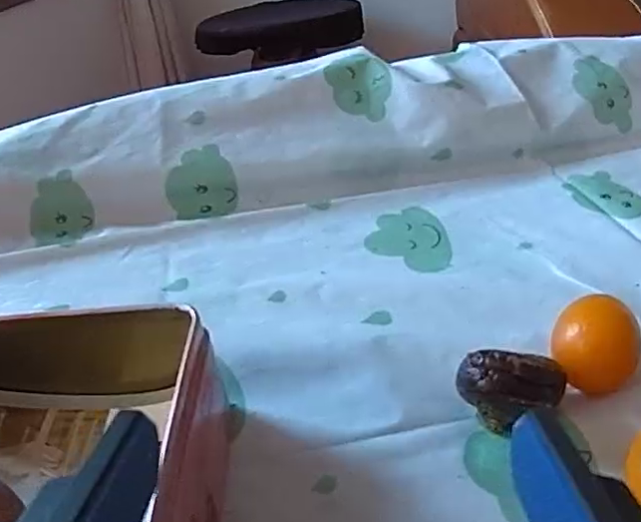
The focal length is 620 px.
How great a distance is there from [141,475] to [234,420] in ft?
0.397

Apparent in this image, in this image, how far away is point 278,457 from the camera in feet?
0.675

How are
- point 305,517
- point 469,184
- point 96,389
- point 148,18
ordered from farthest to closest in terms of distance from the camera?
point 148,18 → point 469,184 → point 96,389 → point 305,517

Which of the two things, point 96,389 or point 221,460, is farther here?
point 96,389

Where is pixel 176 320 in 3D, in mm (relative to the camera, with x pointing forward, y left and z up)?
(212, 51, -21)

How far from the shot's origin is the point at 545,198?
340 millimetres

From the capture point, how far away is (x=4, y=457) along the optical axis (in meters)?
0.212

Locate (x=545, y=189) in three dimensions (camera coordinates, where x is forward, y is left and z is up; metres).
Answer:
(0.350, -0.136, 0.043)

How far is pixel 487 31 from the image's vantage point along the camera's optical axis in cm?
162.1

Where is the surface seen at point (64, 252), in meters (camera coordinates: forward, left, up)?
(0.341, 0.153, 0.005)

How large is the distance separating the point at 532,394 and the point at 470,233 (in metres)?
0.145

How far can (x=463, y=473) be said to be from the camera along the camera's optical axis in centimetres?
18.9

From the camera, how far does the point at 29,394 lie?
23.8cm

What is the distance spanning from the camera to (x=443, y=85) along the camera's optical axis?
387 mm

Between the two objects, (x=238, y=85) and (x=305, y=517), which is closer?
(x=305, y=517)

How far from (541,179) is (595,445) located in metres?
0.212

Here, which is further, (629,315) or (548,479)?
(629,315)

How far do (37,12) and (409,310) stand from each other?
1852 mm

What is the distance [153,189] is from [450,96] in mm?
199

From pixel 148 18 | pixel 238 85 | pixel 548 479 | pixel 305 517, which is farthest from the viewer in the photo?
pixel 148 18

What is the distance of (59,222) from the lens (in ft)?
1.169

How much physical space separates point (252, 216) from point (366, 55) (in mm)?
150

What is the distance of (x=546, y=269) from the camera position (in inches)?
10.94
